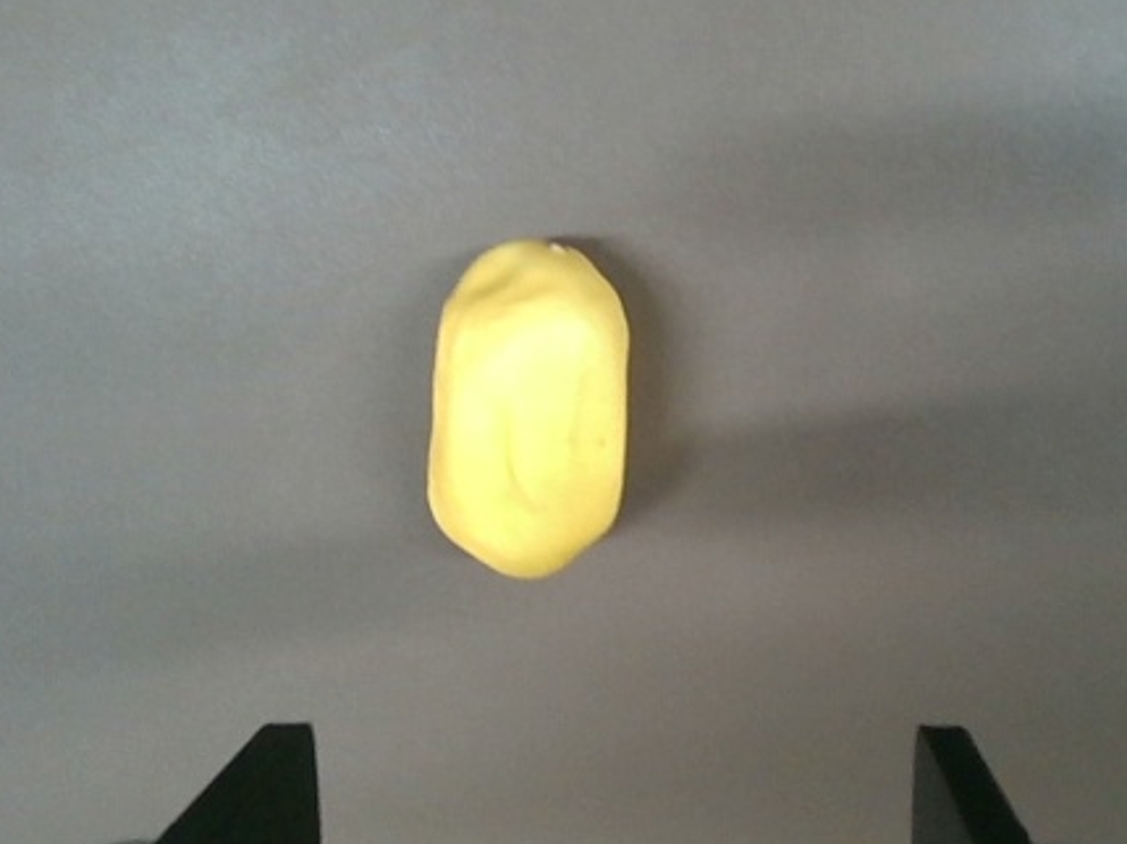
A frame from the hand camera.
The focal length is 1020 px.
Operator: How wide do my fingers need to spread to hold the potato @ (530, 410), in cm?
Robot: 5.0 cm
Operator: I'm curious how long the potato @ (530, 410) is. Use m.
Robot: 0.088 m
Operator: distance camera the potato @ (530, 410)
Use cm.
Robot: 25.2 cm
